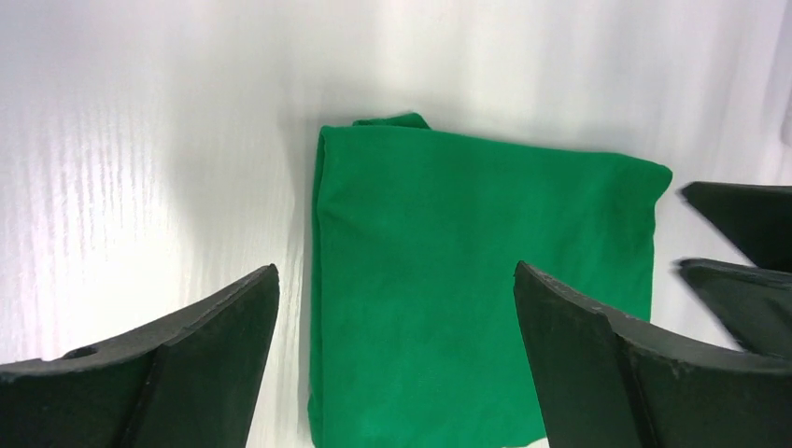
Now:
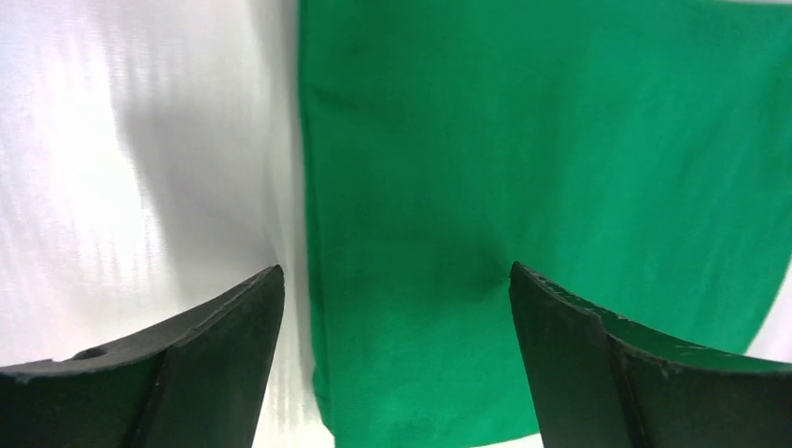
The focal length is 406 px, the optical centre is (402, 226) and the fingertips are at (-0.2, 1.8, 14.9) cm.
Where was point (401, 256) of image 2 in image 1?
[374, 313]
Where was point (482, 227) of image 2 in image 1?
[426, 292]
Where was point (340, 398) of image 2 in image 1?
[330, 415]
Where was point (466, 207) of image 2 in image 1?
[419, 283]
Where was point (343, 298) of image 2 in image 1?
[333, 341]
